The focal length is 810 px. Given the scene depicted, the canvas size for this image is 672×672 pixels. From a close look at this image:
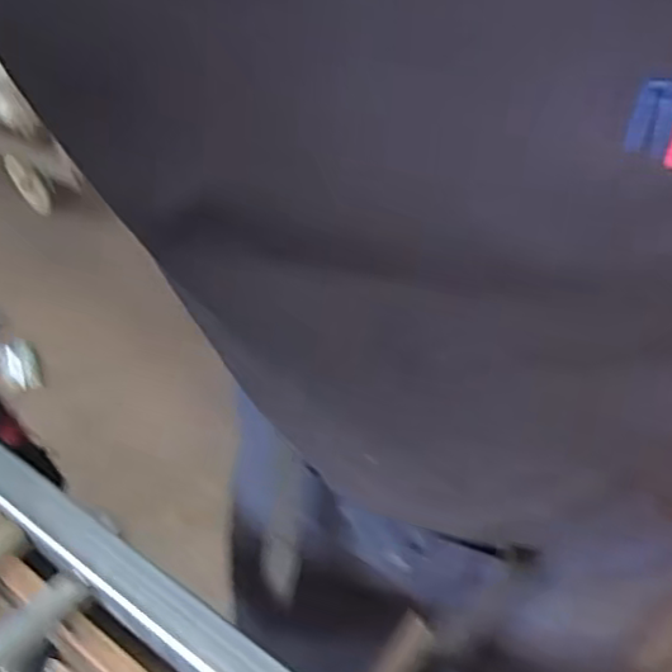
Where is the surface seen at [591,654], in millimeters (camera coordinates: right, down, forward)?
(202, 253, 621)

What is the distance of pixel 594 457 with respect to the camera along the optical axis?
1.129 ft

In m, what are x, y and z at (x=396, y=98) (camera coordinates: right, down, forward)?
(0.017, -0.070, 0.269)

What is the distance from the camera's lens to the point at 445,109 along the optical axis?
0.268 metres

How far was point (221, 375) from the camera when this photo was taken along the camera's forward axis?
6.611 ft

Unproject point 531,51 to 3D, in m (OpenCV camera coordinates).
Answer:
(0.056, -0.079, 0.259)

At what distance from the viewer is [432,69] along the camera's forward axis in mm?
265

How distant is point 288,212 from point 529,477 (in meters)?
0.166

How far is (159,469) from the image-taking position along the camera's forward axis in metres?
1.759

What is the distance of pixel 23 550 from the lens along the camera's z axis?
2.096 feet

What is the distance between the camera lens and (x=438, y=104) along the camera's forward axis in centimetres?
26.8

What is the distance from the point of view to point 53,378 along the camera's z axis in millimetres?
2042

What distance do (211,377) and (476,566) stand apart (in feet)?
4.994

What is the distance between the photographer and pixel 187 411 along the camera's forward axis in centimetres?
190.2
